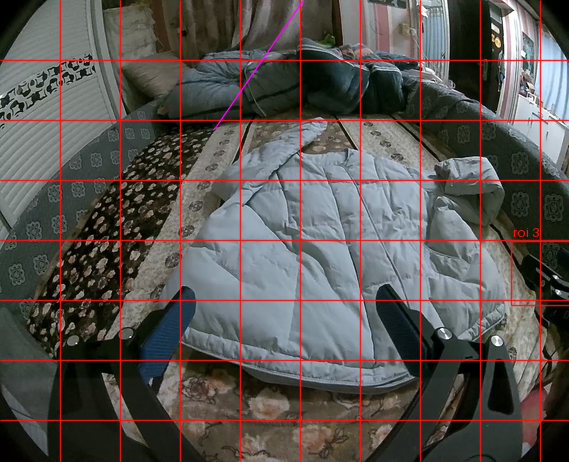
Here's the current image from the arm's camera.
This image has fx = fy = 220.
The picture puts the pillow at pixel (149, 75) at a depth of 114 cm.
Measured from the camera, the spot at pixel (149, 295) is 37 cm away.
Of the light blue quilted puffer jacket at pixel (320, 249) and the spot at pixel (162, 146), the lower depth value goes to the light blue quilted puffer jacket at pixel (320, 249).
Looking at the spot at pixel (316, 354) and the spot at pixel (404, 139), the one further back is the spot at pixel (404, 139).
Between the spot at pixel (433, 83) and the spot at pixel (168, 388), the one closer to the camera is the spot at pixel (168, 388).
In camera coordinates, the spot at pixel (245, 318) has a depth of 22 cm.
